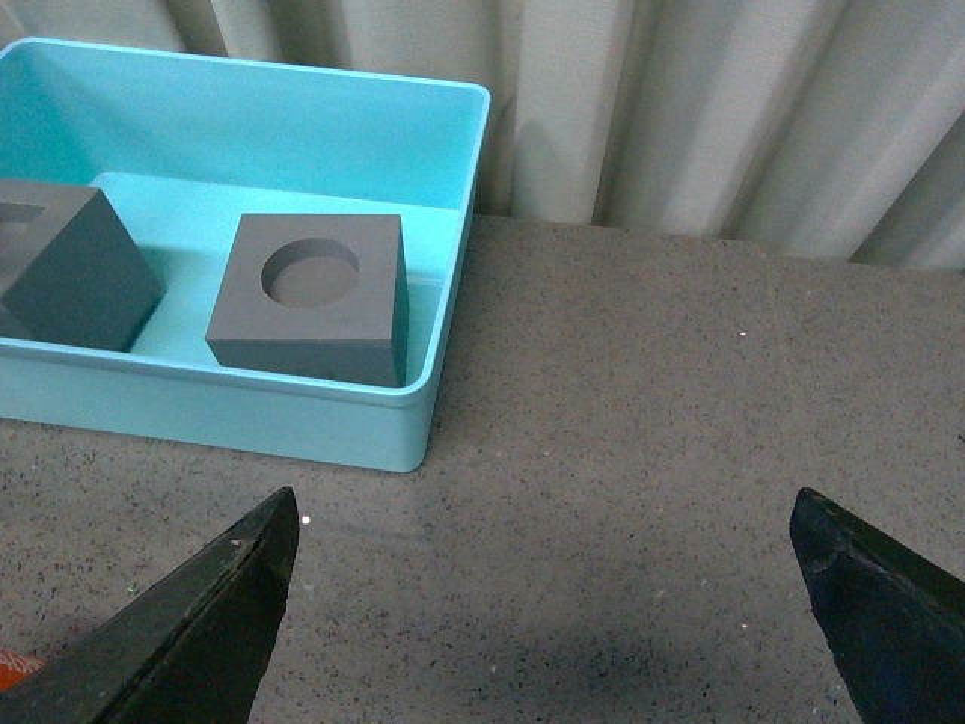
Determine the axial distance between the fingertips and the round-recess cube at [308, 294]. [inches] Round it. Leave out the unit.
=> 9
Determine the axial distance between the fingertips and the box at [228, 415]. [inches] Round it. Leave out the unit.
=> 6
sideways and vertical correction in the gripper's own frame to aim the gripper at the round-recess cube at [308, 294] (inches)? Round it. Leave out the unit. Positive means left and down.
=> +4, +2
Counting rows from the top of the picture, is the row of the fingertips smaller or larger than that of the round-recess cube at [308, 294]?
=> larger
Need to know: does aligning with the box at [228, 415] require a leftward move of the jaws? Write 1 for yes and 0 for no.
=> 1
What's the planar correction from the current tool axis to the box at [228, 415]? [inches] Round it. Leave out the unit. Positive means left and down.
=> +5, +4
